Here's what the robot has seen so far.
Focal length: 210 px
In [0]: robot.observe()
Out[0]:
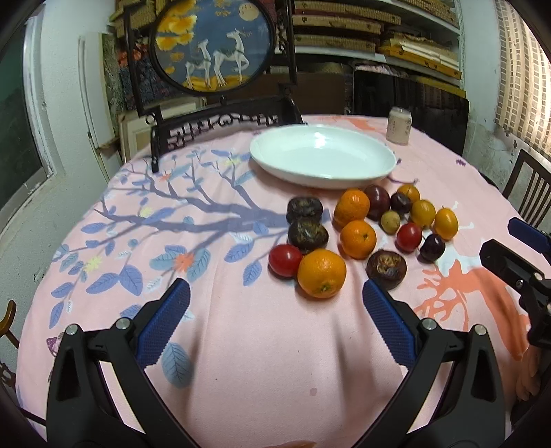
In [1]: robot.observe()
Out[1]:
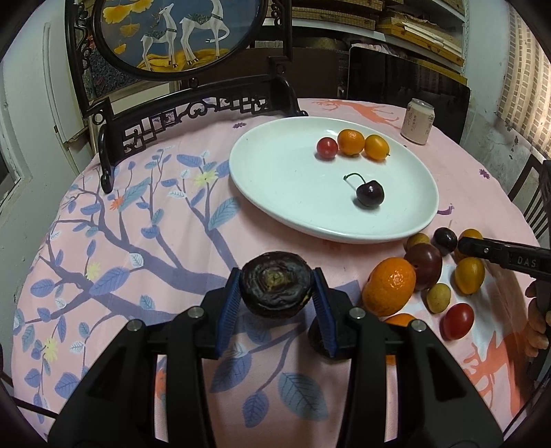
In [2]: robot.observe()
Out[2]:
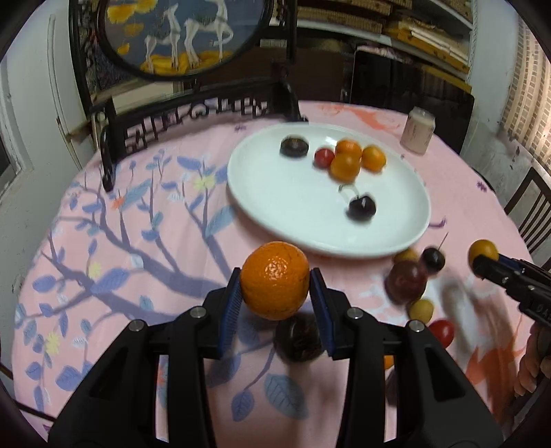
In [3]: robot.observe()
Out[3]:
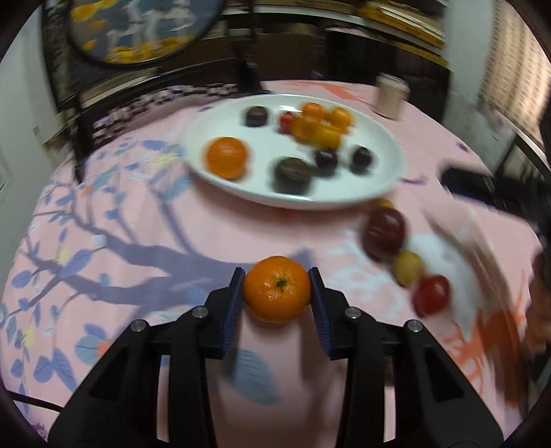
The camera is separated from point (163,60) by 10 inches.
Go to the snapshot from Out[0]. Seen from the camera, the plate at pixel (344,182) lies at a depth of 10 inches.
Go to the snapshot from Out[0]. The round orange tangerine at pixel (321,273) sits 6 inches from the camera.
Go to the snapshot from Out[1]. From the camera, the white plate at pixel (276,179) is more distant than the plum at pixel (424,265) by 4 inches.
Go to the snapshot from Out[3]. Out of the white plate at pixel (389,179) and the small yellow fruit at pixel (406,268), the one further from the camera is the white plate.
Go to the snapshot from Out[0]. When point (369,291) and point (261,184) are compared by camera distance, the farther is point (261,184).
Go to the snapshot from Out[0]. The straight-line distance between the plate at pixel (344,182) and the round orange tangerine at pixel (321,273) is 6 inches.
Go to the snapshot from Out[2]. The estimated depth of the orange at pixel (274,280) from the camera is 4 inches.
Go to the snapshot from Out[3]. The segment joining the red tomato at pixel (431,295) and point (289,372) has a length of 4 inches.
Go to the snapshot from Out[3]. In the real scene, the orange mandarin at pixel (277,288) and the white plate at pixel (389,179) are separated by 6 inches, point to point.
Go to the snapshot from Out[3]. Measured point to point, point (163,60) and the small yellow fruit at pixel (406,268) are 17 inches apart.
